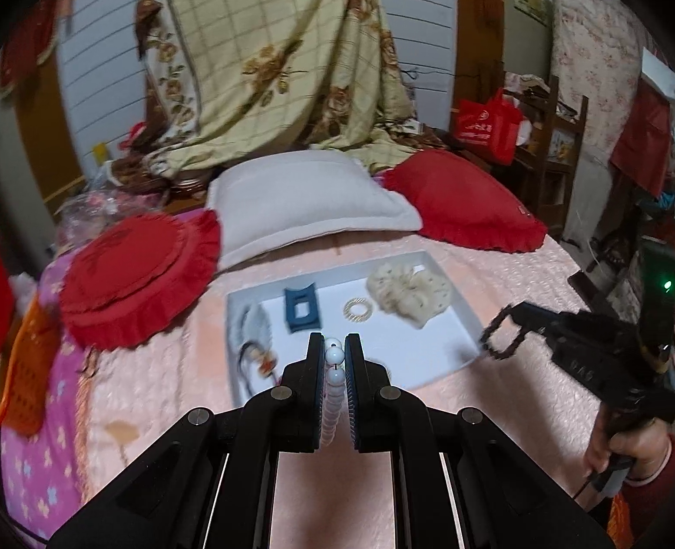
Find the real distance, not the image one, between pixel (529, 380) and pixel (141, 431). No need to be exact. Reply in plain English.
Roughly 546 mm in a straight line.
Is the gap between the camera and pixel (249, 407) smaller than 100 mm?
Yes
Camera-to-pixel (379, 217) range? No need to be exact. Reply in plain English.
Close to 471 mm.
How far off is pixel (455, 151) from pixel (514, 333)? No need to be exact. Reply in plain English.
About 1068 mm, straight-line.
From pixel (249, 407), how far is pixel (379, 217)? No need to be exact. Reply in plain English.
Roughly 438 mm.
Tell me if pixel (529, 380) is nearer to the camera than 500 mm.
Yes
Is pixel (455, 151) at less than 570 mm from the camera?
No
